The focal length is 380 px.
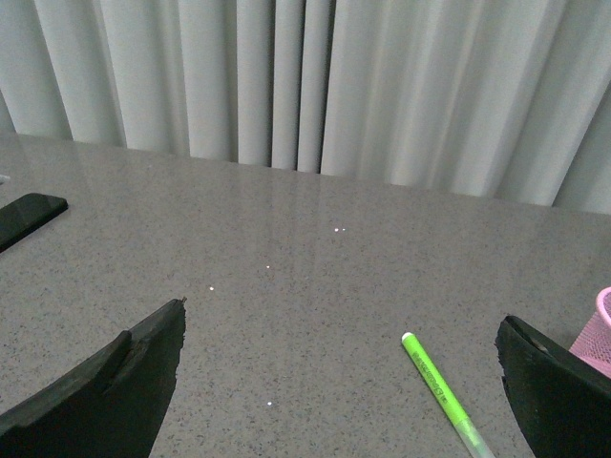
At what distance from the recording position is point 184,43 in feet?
2.123

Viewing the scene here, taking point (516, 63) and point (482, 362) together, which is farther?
point (516, 63)

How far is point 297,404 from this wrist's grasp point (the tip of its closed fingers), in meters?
0.258

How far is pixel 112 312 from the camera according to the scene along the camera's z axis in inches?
16.06

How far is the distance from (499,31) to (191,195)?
1.791 ft

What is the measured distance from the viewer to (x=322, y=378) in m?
0.350

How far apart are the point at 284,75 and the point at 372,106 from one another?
16.4 cm

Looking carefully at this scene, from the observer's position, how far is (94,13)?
0.679m

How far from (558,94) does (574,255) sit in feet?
0.858

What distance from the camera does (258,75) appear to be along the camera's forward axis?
0.665 metres

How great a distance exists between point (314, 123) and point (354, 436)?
0.526 m

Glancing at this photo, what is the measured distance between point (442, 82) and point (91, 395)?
0.674 meters

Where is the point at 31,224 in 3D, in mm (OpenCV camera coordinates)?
(-378, -14, 523)

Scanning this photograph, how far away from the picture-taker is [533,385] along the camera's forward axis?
0.278 feet

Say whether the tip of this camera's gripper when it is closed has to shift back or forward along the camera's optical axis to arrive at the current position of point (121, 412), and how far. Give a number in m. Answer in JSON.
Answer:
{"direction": "back", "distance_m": 0.029}

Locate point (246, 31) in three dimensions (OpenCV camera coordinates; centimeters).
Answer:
(-9.6, -33.4, 62.4)

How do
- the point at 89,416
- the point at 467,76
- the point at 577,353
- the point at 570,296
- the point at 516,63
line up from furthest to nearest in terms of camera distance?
the point at 467,76
the point at 516,63
the point at 570,296
the point at 577,353
the point at 89,416

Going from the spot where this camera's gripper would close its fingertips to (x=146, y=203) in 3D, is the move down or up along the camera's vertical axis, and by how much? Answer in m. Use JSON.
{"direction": "up", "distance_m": 0.071}

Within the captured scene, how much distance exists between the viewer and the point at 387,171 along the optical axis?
0.720 m

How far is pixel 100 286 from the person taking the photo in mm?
442

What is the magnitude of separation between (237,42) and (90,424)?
28.01 inches

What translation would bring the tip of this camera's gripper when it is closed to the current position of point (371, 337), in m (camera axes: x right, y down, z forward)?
(0.060, 0.085, 0.292)

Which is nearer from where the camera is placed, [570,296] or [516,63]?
[570,296]

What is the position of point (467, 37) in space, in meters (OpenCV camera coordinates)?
(0.254, -0.308, 0.590)

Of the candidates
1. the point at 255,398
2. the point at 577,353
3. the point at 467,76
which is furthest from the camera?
the point at 467,76

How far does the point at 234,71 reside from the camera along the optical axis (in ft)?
2.279

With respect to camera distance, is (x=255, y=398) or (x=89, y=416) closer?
(x=89, y=416)
